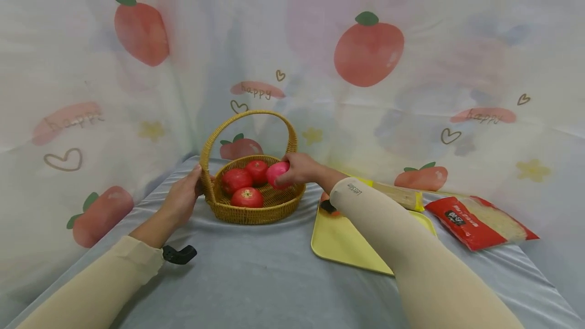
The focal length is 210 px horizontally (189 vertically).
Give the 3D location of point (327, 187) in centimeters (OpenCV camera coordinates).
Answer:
(7.2, 5.3, 42.4)

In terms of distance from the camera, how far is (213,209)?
50.6 centimetres

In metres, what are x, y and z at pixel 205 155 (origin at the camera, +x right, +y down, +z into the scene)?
(-0.168, -0.019, 0.421)

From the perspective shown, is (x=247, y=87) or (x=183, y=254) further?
(x=247, y=87)

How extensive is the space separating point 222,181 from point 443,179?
2.261 ft

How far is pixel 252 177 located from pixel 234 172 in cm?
5.4

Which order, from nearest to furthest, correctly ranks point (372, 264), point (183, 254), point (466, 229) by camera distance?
point (183, 254) → point (372, 264) → point (466, 229)

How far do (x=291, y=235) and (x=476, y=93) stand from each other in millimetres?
581

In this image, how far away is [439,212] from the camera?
587 millimetres

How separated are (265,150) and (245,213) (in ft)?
0.921

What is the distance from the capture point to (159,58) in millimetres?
577

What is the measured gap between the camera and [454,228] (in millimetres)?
539

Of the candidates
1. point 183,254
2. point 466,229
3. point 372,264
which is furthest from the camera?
point 466,229

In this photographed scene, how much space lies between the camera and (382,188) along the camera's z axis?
0.650 meters

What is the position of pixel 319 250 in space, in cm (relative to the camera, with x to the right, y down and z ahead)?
(6.5, 21.9, 48.6)

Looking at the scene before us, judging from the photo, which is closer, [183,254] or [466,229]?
[183,254]

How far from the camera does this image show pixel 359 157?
2.205 feet

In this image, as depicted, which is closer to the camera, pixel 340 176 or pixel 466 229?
pixel 340 176

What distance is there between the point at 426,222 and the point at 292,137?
444 millimetres

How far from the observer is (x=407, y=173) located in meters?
0.683

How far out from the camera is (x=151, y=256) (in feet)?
1.138

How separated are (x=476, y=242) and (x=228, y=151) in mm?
731

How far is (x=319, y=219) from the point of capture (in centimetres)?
56.5
